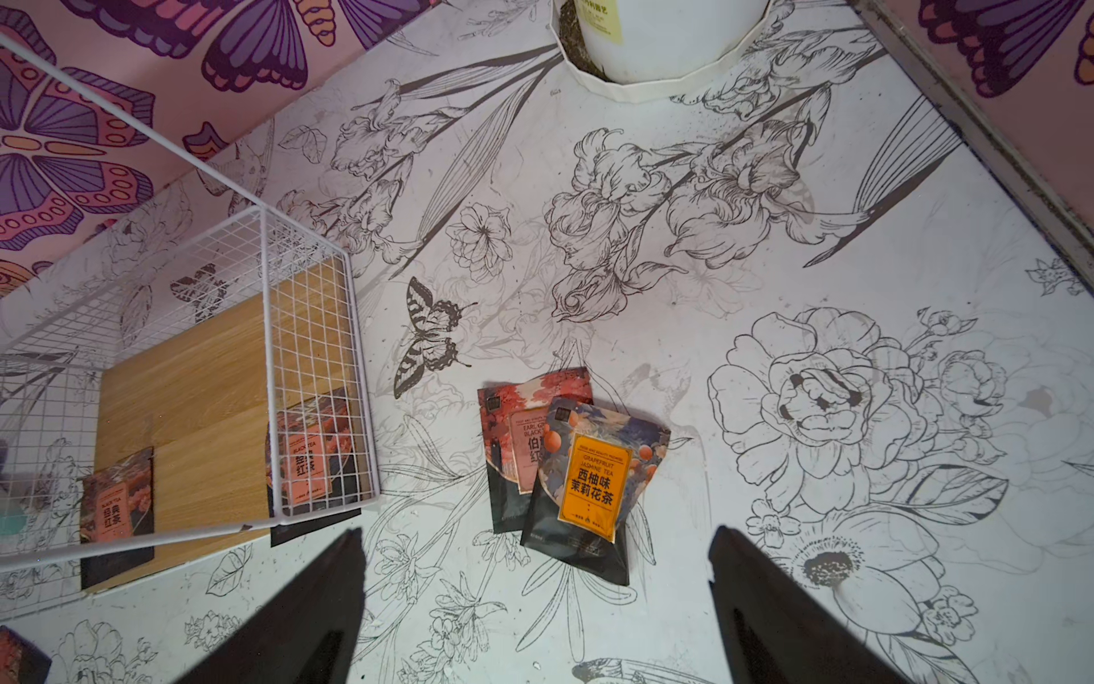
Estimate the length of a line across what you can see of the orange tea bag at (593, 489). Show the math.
Actual size ~ 6.0 cm
Opposite edges: (538, 474), (635, 502)
Size in the image = sqrt((635 - 538)**2 + (502 - 474)**2) = 101 px
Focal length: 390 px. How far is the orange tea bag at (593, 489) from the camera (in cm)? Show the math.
Depth = focal length * actual size / size in the image = 390 * 6.0 / 101 = 23.2 cm
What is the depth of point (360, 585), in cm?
9.4
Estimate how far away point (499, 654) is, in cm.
24.1
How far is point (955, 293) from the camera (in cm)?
21.2
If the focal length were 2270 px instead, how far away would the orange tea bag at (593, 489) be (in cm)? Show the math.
Depth = focal length * actual size / size in the image = 2270 * 6.0 / 101 = 134.9 cm
